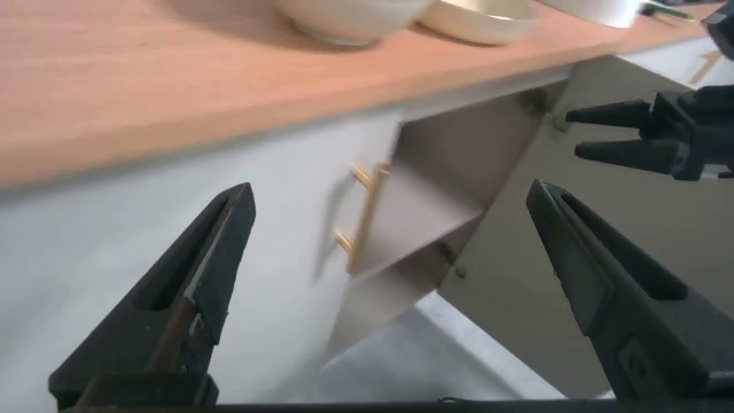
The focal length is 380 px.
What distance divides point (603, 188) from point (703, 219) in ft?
0.41

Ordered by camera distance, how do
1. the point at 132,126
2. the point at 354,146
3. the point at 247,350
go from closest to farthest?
the point at 132,126 < the point at 354,146 < the point at 247,350

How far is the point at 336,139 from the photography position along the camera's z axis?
29.3cm

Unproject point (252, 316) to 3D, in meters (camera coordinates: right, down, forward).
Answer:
(-0.117, 0.108, 0.387)

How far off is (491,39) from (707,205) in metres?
0.39

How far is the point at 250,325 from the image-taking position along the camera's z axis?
39.7 centimetres

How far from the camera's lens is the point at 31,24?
0.20 metres

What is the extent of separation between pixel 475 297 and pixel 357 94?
69.8 centimetres

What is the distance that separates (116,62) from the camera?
0.636ft

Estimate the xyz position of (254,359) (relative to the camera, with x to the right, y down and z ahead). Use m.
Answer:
(-0.139, 0.184, 0.462)

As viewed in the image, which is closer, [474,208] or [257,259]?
[257,259]

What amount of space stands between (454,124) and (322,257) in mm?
453

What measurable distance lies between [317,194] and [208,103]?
0.14 m

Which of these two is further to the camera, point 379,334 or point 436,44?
point 379,334

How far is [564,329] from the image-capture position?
2.321ft

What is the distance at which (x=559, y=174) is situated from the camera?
1.986ft

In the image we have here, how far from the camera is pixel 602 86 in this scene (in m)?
0.52

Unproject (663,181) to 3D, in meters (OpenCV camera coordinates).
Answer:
(0.412, -0.043, 0.505)

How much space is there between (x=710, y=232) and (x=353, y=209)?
0.48 m

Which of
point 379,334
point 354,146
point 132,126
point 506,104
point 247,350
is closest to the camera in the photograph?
point 132,126

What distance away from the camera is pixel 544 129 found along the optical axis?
0.60 m

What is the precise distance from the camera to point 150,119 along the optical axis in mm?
165

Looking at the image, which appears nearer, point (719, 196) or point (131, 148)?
point (131, 148)
